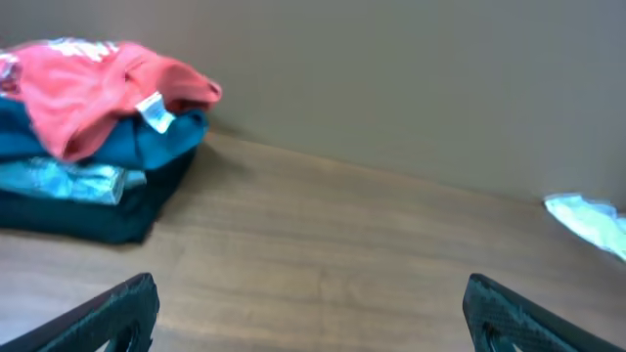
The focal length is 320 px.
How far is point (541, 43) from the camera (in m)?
0.505
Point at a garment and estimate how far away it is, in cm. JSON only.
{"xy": [83, 83], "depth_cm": 35.3}
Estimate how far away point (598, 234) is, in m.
0.644
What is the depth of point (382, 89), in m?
0.552
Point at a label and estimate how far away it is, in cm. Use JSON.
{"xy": [159, 117], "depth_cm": 37.2}
